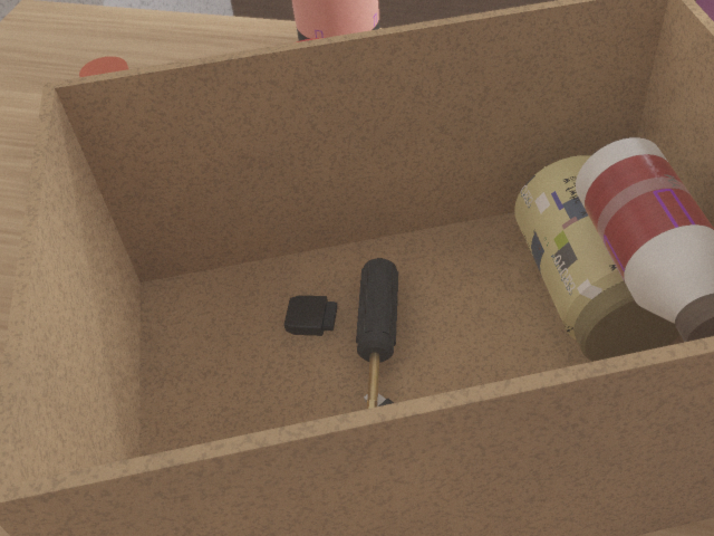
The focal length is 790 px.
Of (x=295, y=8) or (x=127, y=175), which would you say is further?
(x=295, y=8)

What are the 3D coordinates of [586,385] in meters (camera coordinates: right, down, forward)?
(0.087, 0.045, 0.299)

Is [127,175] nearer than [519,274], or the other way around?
[127,175]

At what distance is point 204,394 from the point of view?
19.97 inches

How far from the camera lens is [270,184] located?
53.1cm

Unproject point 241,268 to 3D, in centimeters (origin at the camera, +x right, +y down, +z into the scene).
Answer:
(-8.3, 0.0, 57.7)

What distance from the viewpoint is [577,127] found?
0.542m

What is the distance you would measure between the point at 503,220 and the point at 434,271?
0.237 ft

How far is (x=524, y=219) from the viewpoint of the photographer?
52.5 cm

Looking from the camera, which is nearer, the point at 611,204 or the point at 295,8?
the point at 611,204

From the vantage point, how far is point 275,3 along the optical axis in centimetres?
263.6

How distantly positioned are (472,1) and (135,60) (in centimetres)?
198.4

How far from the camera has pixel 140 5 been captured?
166.8 centimetres

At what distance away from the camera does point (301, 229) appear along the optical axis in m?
0.566

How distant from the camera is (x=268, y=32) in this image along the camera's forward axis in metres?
0.792

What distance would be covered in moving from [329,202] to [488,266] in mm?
120

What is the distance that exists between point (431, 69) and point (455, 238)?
0.139 meters
